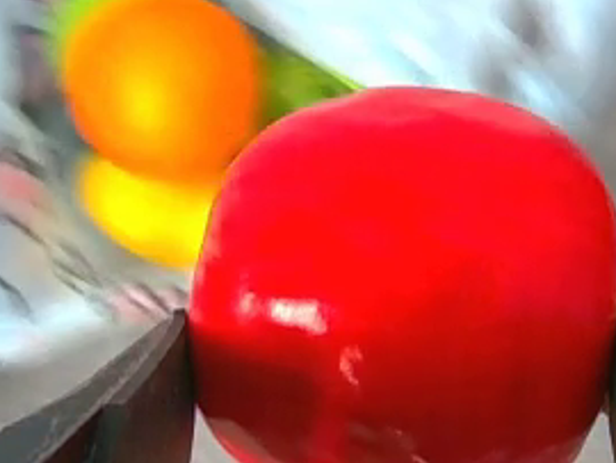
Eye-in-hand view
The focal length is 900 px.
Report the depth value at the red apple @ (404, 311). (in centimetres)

Close to 12.3 cm.

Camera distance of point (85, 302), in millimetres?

Around 346 mm.

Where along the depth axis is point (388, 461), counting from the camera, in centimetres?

Looks like 12.7 cm.

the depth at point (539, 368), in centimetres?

Around 12.4 cm.

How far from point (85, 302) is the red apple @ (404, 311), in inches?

Approximately 9.6 in.

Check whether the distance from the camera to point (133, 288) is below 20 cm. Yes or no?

No.

